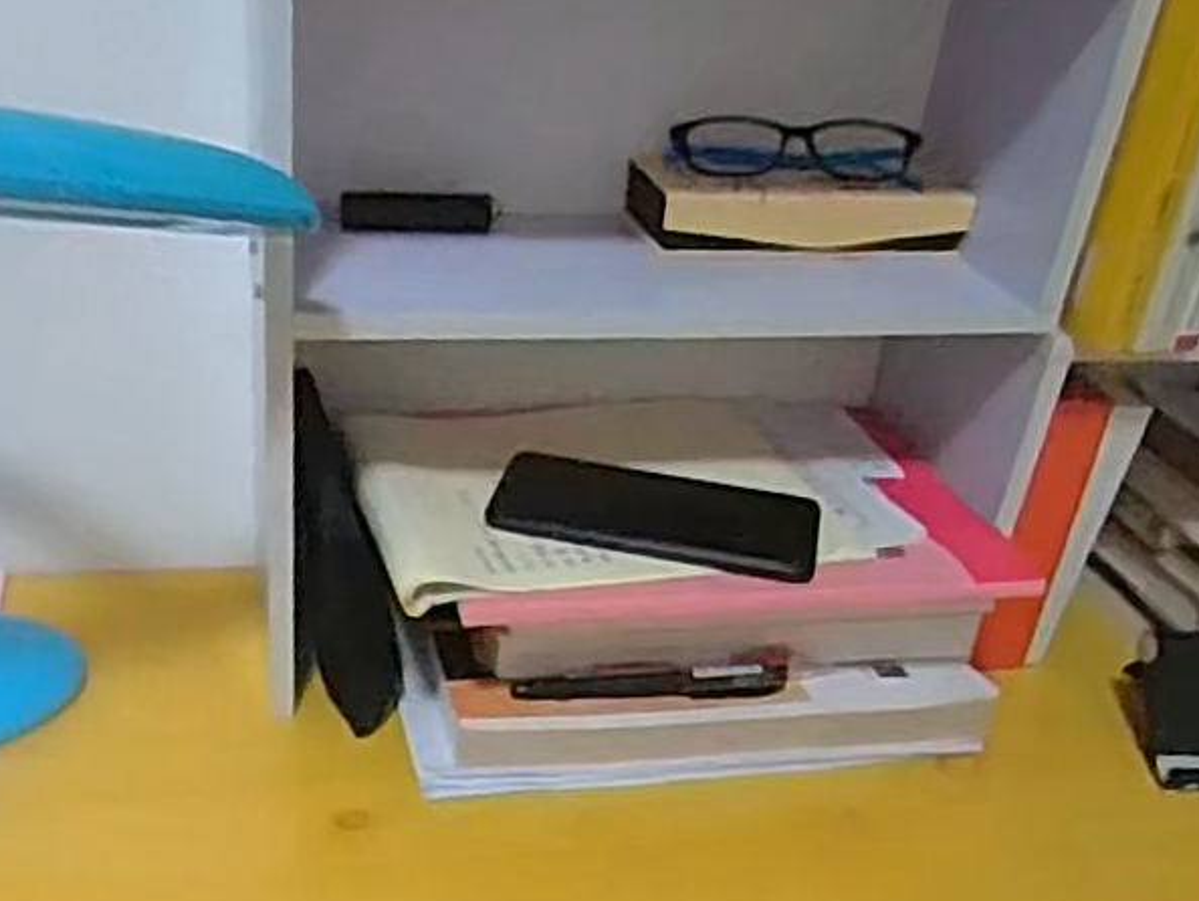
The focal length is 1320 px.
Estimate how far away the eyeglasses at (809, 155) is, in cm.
69.7
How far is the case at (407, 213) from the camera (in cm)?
69.5
